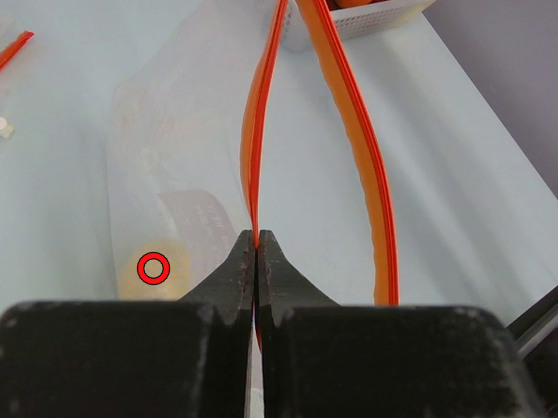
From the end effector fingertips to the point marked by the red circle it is 25.7 centimetres.
